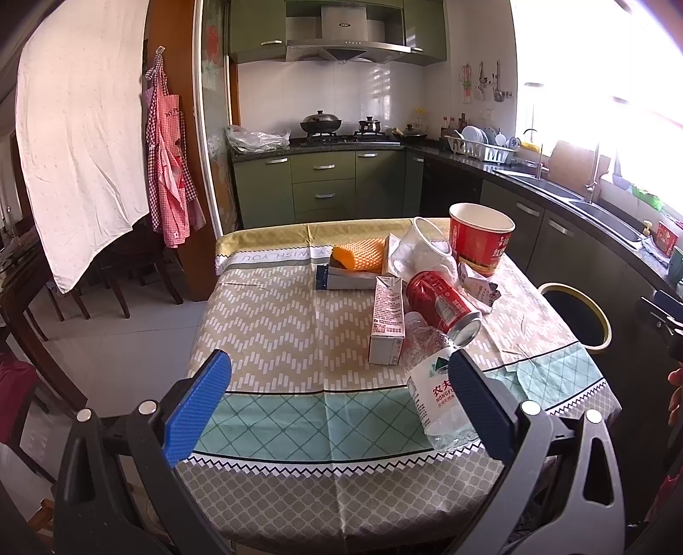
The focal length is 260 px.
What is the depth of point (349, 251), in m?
0.398
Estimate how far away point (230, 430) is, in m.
0.227
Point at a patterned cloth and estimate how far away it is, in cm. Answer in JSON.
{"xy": [171, 191], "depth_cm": 101.8}
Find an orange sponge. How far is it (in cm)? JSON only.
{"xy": [361, 255], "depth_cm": 40.4}
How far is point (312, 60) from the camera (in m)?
1.629
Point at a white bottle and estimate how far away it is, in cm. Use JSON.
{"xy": [427, 349], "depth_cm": 26.7}
